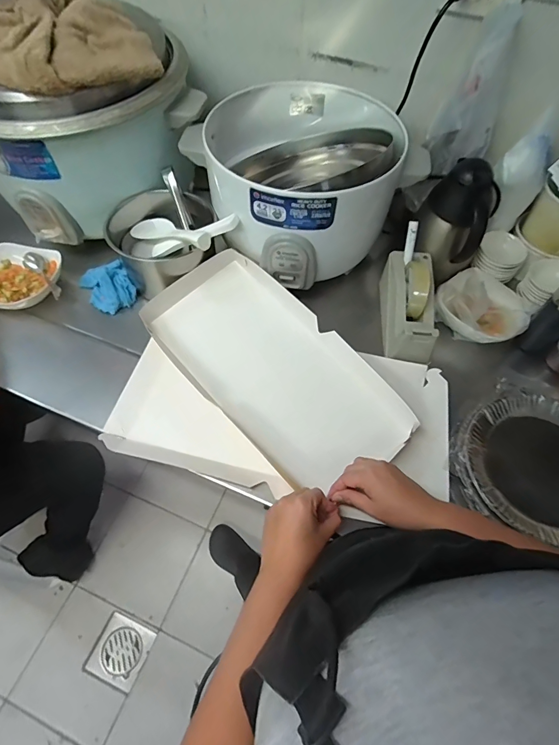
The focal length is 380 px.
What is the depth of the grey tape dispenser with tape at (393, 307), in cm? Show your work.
Edge pixels: (402, 252), (409, 362)
Physical span ≈ 19.8 cm
Span in the image = sqrt((409 - 402)^2 + (362 - 252)^2) = 110 px
Depth = focal length * physical span / span in the image = 380 * 19.8 / 110 = 68.4 cm
